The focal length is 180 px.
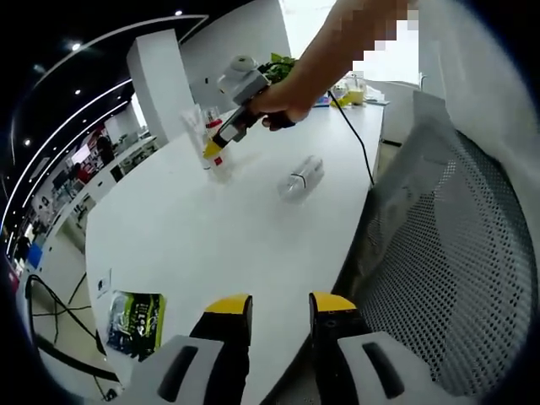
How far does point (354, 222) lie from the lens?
239 millimetres

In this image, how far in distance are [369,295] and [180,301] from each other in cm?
23.4

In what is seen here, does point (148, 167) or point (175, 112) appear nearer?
point (148, 167)

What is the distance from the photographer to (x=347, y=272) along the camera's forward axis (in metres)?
0.200

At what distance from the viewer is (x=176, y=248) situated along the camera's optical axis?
0.867 ft

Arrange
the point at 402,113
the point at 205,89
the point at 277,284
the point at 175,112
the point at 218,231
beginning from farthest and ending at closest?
the point at 205,89, the point at 175,112, the point at 402,113, the point at 218,231, the point at 277,284

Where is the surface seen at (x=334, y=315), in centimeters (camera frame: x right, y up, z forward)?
(3.0, -5.5, 8.1)

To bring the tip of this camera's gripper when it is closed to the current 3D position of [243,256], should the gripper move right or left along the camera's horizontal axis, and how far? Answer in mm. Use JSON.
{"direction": "left", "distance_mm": 44}

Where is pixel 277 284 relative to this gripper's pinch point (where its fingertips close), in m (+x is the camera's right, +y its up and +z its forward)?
(0.001, -0.032, 0.072)

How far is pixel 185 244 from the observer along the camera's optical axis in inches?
10.57

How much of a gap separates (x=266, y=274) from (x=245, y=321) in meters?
0.129

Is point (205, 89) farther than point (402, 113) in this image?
Yes

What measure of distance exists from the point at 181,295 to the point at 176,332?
0.055 m

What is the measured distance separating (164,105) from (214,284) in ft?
9.520

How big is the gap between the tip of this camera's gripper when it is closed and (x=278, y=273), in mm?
84

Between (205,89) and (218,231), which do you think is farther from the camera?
(205,89)

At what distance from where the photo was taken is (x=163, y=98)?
5.968 ft

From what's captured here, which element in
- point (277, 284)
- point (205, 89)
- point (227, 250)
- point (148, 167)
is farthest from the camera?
point (205, 89)

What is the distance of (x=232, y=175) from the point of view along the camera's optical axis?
39.9 cm

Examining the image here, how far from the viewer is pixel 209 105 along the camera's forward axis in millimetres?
2840

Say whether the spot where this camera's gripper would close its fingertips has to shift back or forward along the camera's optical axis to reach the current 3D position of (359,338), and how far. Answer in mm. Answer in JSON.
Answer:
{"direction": "back", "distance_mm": 68}

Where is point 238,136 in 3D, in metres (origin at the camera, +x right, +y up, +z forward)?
(-0.068, 0.133, 0.280)

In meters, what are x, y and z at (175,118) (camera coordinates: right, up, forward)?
(-1.602, 1.491, 2.163)

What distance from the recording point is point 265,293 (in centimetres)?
19.0

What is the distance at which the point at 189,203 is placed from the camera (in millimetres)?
353

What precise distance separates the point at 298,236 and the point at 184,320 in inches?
7.52

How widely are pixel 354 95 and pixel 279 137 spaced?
58.8 centimetres
